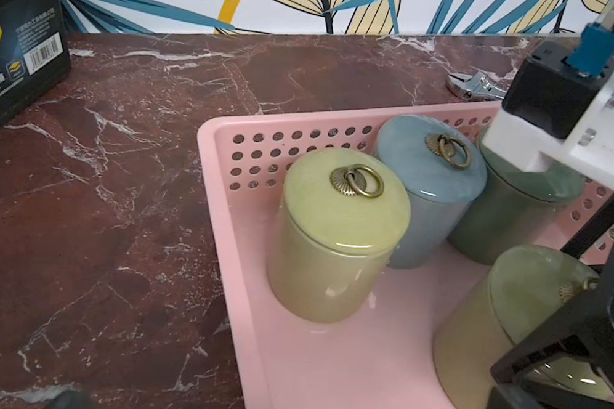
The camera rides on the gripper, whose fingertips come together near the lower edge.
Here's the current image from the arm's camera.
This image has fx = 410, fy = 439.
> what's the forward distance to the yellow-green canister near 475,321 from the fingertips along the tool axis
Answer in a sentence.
Measured along the approach axis, the fingertips are short of the yellow-green canister near 475,321 by 113 mm.
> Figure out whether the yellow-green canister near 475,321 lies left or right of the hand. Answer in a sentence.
Compared with the jaws, the yellow-green canister near 475,321 is off to the right.
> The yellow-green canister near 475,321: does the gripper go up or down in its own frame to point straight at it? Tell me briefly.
Shift down.
